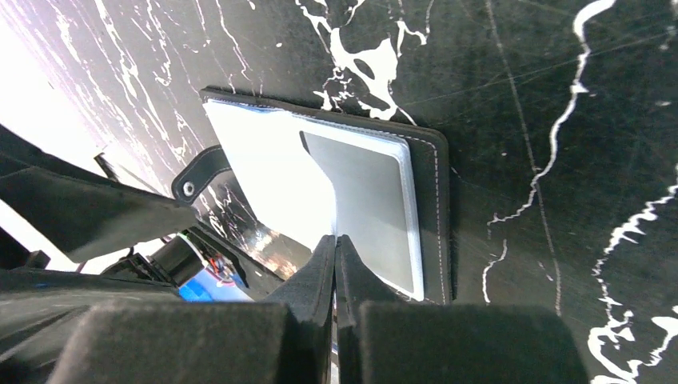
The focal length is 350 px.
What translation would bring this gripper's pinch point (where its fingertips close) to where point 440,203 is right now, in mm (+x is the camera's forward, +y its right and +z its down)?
(-15, 47, -14)

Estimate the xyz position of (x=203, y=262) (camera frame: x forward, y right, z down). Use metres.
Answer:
(0.491, -0.193, 0.095)

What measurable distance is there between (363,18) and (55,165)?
0.565 feet

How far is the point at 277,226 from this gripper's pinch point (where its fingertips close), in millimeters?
103

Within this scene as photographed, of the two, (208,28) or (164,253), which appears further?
(164,253)

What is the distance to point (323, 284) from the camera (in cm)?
8.9

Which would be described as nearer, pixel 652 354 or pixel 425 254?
pixel 652 354

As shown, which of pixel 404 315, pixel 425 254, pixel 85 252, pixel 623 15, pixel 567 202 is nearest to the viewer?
pixel 404 315

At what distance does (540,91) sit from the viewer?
0.089m

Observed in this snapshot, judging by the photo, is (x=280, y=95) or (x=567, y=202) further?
(x=280, y=95)

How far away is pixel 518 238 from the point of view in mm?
124

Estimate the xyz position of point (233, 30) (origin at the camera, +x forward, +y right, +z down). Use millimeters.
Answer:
(155, -48, -74)

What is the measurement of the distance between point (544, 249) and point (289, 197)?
13.7cm

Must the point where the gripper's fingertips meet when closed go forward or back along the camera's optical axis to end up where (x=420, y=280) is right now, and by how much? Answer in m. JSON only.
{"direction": "forward", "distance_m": 0.024}

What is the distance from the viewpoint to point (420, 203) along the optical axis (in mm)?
141

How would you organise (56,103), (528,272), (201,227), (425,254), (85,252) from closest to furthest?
(528,272) → (425,254) → (85,252) → (201,227) → (56,103)

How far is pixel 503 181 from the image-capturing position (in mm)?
113

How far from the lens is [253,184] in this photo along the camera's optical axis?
0.229m

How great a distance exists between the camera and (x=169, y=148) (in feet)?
1.076

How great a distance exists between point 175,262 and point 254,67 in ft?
1.267

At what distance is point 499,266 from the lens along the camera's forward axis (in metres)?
0.139

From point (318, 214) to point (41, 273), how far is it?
12.4cm

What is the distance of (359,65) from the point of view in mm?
122

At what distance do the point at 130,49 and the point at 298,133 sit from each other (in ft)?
0.553

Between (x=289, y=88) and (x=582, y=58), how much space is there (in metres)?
0.110

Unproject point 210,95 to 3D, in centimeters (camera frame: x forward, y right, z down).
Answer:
(20.4, -7.6, -5.9)

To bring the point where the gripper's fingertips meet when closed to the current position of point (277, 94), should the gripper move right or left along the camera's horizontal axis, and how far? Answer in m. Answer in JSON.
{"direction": "left", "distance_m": 0.022}
